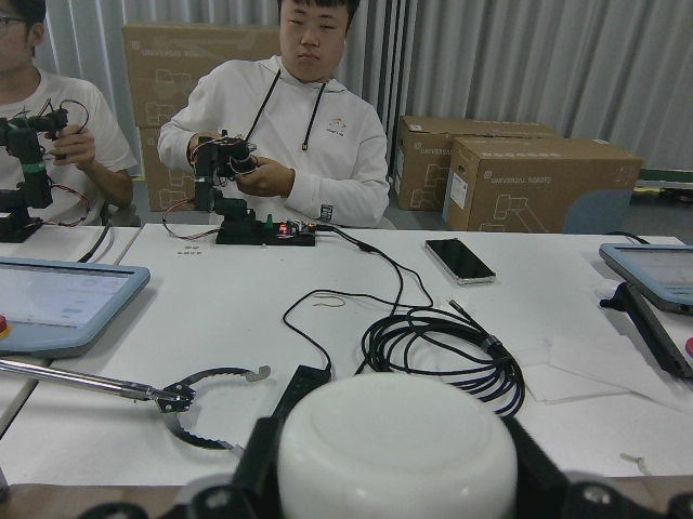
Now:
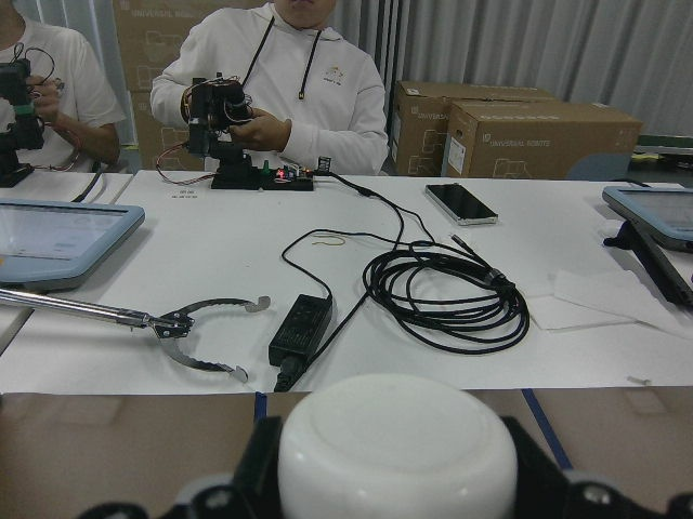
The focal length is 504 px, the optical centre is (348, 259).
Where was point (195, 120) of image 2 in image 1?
[201, 179]
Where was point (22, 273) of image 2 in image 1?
[30, 341]
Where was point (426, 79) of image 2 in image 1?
[428, 113]
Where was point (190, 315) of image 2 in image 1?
[191, 386]
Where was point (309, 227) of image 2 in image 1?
[310, 287]
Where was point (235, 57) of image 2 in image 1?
[242, 108]
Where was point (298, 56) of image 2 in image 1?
[303, 108]
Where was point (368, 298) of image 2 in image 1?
[366, 367]
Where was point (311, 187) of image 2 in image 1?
[313, 242]
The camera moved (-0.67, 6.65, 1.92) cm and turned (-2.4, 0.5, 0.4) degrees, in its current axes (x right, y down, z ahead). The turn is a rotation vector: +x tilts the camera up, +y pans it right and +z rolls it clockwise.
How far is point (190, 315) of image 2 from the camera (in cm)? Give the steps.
Same point in image 1: (191, 386)
Lens distortion: small
With the camera's turn undone = (191, 386) rotated by (2.4, -0.5, -0.4) degrees = (189, 365)
Shift in y = 365 − 315 = 50 px
Pixels from centre = 365 − 259 = 106 px
Depth = (focal length × move down − pixels from centre × move ahead) / shift = (504 × 6.65 − 106 × 1.92) / 50 = (3351.6 − 203.52) / 50 = 3148.08 / 50 = 63.0 cm
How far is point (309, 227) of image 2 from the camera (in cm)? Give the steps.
Same point in image 1: (310, 287)
Lens distortion: small
With the camera's turn undone = (310, 287) rotated by (2.4, -0.5, -0.4) degrees = (306, 266)
Shift in y = 266 − 227 = 39 px
Pixels from centre = 266 − 259 = 7 px
Depth = (focal length × move down − pixels from centre × move ahead) / shift = (504 × 6.65 − 7 × 1.92) / 39 = (3351.6 − 13.44) / 39 = 3338.16 / 39 = 85.6 cm
